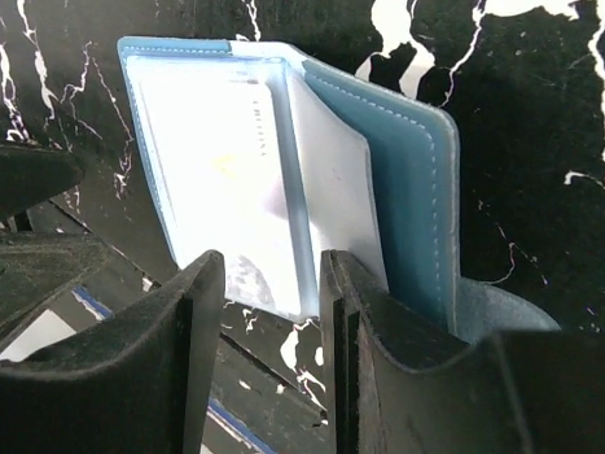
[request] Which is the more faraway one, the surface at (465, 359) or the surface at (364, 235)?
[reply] the surface at (364, 235)
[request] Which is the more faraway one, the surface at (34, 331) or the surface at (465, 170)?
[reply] the surface at (34, 331)
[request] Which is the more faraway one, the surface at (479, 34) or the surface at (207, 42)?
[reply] the surface at (207, 42)
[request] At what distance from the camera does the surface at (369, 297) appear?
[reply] ~10.2 cm
